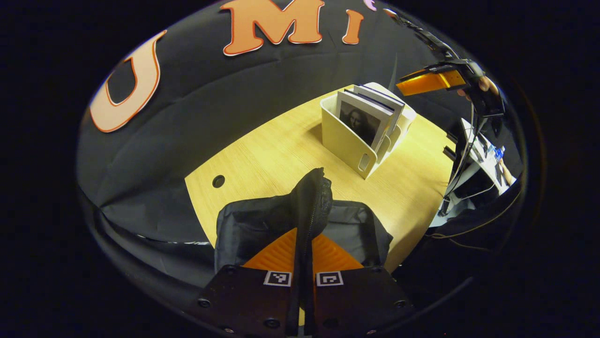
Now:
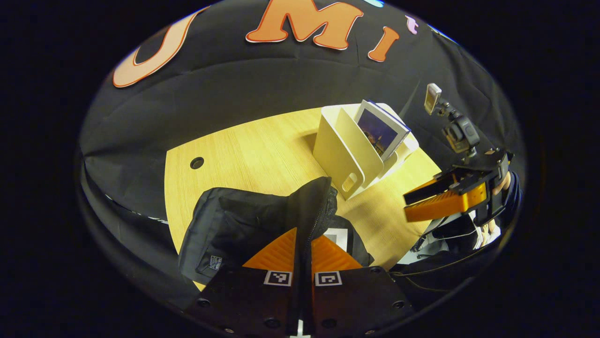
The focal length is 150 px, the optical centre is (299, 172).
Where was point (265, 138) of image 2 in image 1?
[274, 140]
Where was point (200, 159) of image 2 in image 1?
[220, 177]
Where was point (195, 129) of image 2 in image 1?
[205, 149]
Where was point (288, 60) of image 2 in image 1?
[271, 64]
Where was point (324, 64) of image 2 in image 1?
[305, 59]
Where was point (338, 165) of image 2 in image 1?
[349, 149]
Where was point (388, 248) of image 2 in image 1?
[416, 216]
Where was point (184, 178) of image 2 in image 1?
[211, 198]
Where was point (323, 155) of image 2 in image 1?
[332, 142]
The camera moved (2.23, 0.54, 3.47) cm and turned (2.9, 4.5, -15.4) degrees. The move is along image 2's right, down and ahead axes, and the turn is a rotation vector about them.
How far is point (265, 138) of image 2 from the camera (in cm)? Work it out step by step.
Same point in image 1: (274, 140)
Lens distortion: too large to triangulate
Depth ≈ 55.4 cm
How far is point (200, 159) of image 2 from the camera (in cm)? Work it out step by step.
Same point in image 1: (220, 177)
Lens distortion: too large to triangulate
Depth ≈ 46.1 cm
